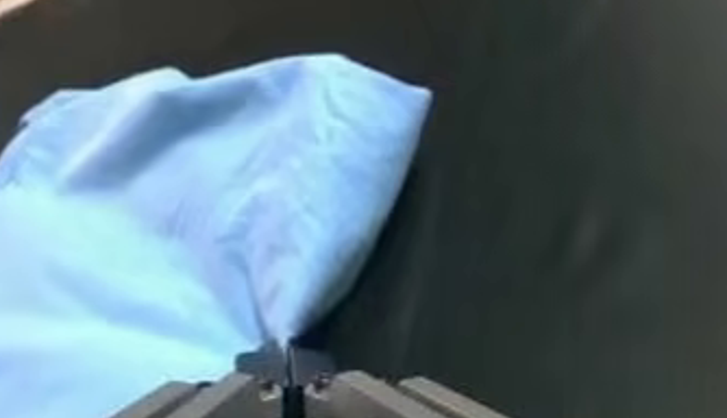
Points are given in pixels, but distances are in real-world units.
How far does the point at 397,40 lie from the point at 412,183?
0.10 meters

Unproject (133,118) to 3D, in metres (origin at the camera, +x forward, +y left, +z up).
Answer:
(0.298, 0.100, 0.039)

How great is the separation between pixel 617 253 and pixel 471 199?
5.4 cm

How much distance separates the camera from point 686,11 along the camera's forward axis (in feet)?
0.92

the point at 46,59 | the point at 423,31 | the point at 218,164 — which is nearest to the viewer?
the point at 218,164

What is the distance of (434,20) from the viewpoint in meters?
0.35

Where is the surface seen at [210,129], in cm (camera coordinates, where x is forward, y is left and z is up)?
(29.8, 6.6, 3.4)

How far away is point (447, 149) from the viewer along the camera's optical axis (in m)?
0.28

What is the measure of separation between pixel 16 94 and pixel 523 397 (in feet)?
1.55

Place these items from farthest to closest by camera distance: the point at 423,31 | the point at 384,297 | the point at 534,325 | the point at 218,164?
1. the point at 423,31
2. the point at 218,164
3. the point at 384,297
4. the point at 534,325

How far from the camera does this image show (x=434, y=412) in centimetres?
17.3

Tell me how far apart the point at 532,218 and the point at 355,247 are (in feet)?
0.19

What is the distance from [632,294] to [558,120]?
0.08 meters

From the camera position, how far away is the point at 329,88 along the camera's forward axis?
281 millimetres

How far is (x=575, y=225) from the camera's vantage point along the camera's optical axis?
232 millimetres

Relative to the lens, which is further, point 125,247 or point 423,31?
point 423,31

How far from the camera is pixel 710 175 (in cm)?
22.5

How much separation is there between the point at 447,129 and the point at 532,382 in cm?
11.6

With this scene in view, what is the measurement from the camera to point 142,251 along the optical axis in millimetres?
272

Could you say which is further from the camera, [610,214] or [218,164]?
[218,164]

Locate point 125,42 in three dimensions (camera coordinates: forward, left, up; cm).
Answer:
(50.2, 17.5, 12.2)

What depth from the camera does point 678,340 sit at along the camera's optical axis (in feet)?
0.64

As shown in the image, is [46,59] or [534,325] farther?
[46,59]
